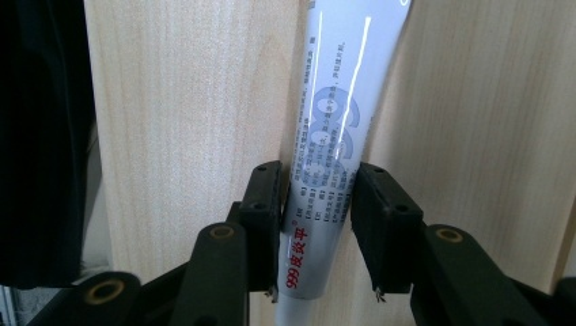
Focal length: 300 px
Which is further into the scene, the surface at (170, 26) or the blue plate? no blue plate visible
I need to know: is the white ointment tube nearer the camera than the surface at (500, 232) is? yes
